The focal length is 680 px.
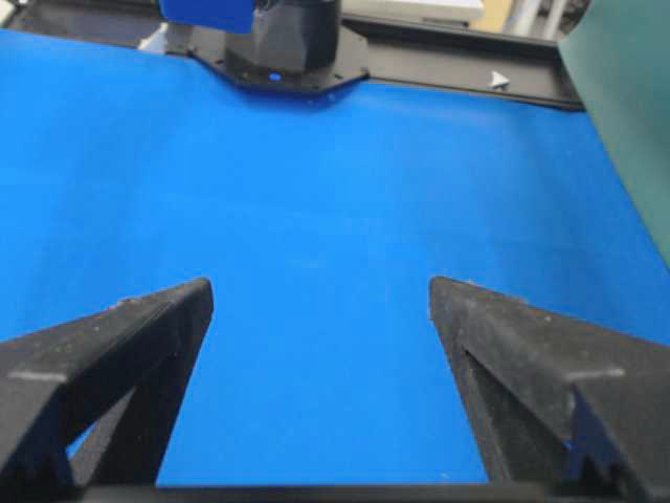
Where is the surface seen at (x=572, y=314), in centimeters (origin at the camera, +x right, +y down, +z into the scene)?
(19.5, 4.4, 54.8)

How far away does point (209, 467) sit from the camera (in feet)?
1.31

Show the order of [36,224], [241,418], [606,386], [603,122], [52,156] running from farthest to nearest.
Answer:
[603,122]
[52,156]
[36,224]
[241,418]
[606,386]

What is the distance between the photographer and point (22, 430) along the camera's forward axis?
0.255 ft

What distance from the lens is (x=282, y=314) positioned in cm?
49.9

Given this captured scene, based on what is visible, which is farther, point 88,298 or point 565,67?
point 565,67

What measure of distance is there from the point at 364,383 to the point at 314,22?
406mm

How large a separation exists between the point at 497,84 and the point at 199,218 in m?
0.42

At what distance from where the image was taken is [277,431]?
0.43 meters

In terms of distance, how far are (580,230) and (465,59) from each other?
0.31 meters

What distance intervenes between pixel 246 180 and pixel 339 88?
7.43 inches

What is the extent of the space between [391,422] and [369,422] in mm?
15

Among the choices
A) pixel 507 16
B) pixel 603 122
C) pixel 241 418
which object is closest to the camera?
pixel 241 418

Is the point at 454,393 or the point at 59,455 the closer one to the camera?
the point at 59,455

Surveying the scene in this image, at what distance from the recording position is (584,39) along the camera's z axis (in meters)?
0.84

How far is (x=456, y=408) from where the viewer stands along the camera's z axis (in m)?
0.47

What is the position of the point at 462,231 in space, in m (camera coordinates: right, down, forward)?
(0.117, -0.026, 0.603)

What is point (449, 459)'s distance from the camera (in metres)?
0.43

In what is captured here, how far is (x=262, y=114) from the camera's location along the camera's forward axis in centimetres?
68.6

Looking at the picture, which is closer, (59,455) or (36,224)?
(59,455)

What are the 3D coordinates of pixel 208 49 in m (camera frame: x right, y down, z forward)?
(-0.130, -0.227, 0.732)

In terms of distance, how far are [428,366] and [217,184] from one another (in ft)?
0.81

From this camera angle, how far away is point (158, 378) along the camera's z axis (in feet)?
0.43
